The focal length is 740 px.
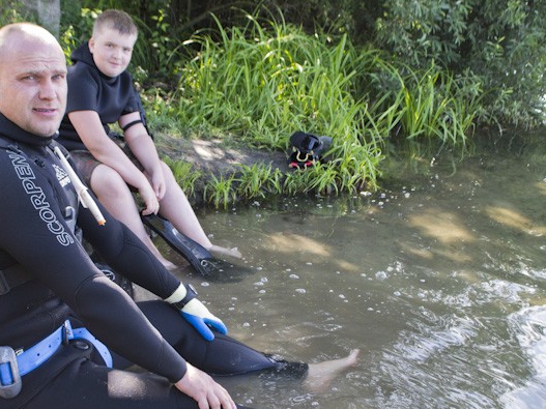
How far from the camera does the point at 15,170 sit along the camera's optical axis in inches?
86.4

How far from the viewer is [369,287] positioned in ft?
14.6

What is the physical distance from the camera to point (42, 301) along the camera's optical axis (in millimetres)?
2424

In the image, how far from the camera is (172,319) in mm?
3095

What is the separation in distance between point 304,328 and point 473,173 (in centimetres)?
355

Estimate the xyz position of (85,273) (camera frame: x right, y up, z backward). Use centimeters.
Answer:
(-57, -21, -223)

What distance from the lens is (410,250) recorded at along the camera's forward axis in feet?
16.6

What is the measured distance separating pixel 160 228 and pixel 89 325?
2.27 m

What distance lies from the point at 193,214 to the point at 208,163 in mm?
1116

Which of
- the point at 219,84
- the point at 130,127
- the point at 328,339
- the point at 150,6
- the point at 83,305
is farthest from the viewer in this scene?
the point at 150,6

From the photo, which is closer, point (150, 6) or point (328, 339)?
point (328, 339)

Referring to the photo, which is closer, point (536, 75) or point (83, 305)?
point (83, 305)

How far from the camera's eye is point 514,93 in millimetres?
8267

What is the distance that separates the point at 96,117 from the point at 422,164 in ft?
12.1

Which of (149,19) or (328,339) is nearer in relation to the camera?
(328,339)

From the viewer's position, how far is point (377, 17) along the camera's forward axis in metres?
7.81

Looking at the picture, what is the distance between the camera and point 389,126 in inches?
291

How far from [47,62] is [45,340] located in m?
0.92

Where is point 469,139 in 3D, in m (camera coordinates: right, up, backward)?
(2.09, 0.69, -8.05)

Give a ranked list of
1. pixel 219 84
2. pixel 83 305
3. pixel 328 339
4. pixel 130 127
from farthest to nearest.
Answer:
pixel 219 84, pixel 130 127, pixel 328 339, pixel 83 305

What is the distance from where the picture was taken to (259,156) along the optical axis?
617 centimetres

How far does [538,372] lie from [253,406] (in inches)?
56.6

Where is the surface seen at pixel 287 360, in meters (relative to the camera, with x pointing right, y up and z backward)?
(0.07, -0.72, -3.43)
